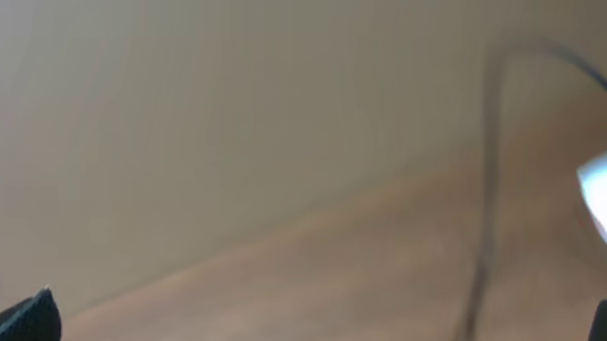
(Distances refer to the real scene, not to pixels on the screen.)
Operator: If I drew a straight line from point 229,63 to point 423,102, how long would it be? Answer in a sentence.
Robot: The distance from point 229,63 to point 423,102 is 22.1cm.
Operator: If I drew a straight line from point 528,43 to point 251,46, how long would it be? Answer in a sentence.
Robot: The distance from point 528,43 to point 251,46 is 29.8cm.
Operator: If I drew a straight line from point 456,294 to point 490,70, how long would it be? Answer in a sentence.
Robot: The distance from point 456,294 to point 490,70 is 27.4cm.
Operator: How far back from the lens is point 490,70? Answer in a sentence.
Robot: Seen from the camera, point 490,70 lies at a depth of 58.4cm.
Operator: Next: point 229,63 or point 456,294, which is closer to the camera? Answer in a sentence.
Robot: Of point 229,63 and point 456,294, the one in front from the camera's view is point 456,294.
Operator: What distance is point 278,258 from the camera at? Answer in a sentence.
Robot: Point 278,258 is at a depth of 61.8cm.
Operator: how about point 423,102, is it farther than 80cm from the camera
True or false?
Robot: false
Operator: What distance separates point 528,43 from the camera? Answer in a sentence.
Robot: Seen from the camera, point 528,43 lies at a depth of 56.6cm.
